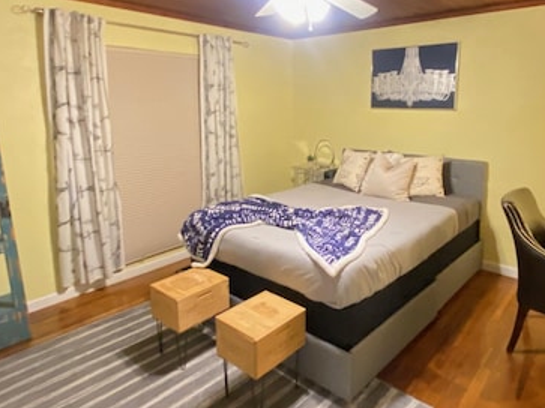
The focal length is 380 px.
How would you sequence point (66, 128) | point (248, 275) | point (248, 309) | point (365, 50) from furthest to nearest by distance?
point (365, 50) > point (66, 128) > point (248, 275) > point (248, 309)

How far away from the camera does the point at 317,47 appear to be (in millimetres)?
4291

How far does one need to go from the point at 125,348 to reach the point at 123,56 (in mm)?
2281

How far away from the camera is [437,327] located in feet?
8.65

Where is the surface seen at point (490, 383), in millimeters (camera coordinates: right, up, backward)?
(1240, -997, -2122)

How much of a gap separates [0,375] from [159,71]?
245 cm

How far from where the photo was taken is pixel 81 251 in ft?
11.1

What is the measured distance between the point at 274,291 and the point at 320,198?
1.19 meters

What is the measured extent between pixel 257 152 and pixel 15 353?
8.96ft

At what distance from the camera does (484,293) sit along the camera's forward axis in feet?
9.93

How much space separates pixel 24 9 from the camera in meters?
2.86

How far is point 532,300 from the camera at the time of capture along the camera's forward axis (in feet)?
6.90

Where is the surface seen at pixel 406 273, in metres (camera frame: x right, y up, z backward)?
(0.83, -0.41, -2.30)

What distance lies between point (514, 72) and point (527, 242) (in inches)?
66.9

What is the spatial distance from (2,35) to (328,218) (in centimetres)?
258

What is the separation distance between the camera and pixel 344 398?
209 cm

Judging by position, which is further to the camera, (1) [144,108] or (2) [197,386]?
(1) [144,108]

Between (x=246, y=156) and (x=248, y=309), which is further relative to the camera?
(x=246, y=156)

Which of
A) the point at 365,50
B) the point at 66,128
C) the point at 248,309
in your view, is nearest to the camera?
the point at 248,309

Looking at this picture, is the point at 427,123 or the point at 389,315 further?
the point at 427,123

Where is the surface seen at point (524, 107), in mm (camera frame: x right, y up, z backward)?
(2134, 815, -2849)

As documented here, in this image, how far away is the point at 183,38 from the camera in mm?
3660

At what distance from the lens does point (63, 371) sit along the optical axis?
2.59m
